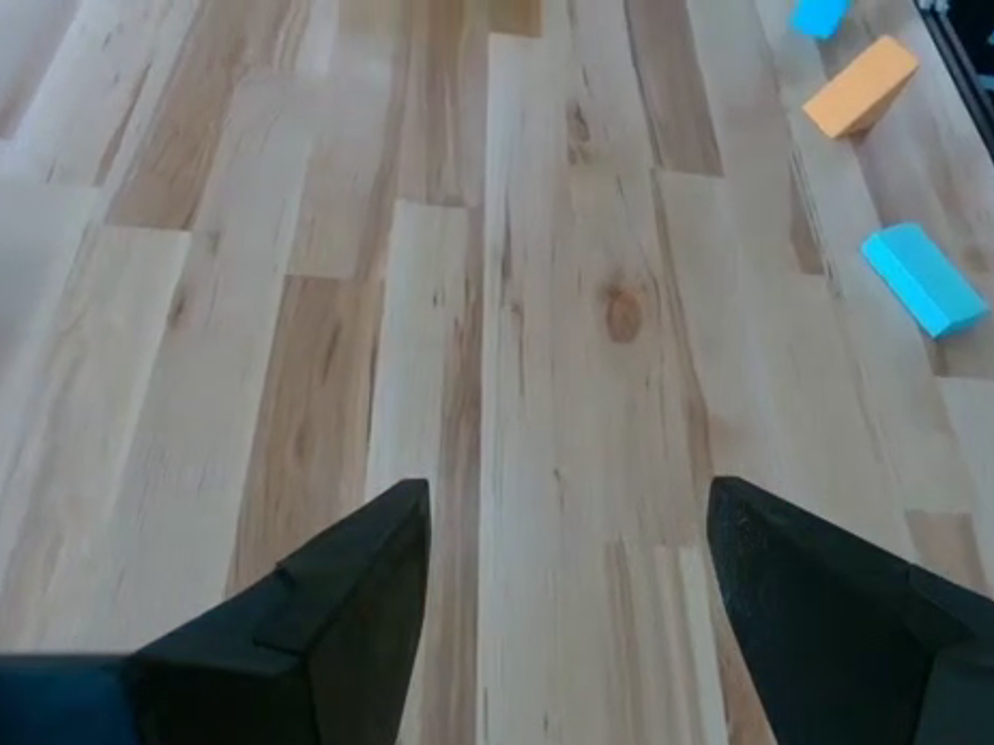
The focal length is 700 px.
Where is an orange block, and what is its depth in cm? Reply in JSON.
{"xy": [861, 86], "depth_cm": 40.7}
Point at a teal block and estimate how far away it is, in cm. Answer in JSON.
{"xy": [924, 280], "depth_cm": 34.8}
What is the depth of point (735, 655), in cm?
25.5
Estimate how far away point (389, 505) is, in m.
0.094
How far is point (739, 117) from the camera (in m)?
0.413
